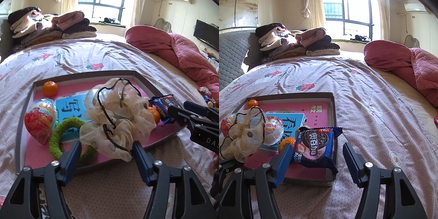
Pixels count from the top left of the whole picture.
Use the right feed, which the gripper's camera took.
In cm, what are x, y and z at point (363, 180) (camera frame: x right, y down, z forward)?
(2.8, 5.2, 6.1)

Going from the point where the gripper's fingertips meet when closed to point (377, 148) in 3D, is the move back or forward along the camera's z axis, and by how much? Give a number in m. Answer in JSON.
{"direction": "forward", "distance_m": 0.042}

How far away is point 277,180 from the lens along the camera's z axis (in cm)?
5.7

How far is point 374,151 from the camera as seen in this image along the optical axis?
0.538 feet

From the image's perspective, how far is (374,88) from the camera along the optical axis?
1.231 ft

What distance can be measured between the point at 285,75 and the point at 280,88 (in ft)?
0.47

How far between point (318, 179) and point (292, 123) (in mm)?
140

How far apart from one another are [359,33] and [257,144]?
12.002ft

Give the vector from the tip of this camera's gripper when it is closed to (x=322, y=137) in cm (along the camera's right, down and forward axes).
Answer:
(0.4, -1.0, 0.8)

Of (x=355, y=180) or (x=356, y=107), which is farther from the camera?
(x=356, y=107)

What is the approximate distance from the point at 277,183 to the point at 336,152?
0.10 meters

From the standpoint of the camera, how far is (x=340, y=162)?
6.04 inches

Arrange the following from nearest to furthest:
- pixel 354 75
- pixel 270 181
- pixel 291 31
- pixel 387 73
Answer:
pixel 270 181 < pixel 354 75 < pixel 387 73 < pixel 291 31

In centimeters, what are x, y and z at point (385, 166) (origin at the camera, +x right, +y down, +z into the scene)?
(10.2, 9.4, 13.9)

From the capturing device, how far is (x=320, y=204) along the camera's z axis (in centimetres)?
9.6

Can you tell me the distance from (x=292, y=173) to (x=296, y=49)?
4.116ft

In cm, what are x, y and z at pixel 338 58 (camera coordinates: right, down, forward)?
(9.7, -44.8, 82.5)

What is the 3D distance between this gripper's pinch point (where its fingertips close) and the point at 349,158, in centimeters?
4.8

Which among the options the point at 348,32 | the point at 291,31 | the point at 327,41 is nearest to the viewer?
the point at 327,41

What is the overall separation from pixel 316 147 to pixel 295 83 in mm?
344

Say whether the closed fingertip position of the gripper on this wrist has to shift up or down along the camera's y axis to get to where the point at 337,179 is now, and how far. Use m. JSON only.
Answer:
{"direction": "down", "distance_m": 0.057}

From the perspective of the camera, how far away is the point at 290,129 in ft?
0.69

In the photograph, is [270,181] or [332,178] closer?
[270,181]

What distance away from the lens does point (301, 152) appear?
117 millimetres

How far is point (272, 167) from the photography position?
0.06 m

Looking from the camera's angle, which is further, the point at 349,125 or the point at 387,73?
the point at 387,73

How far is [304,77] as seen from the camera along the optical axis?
45.4 centimetres
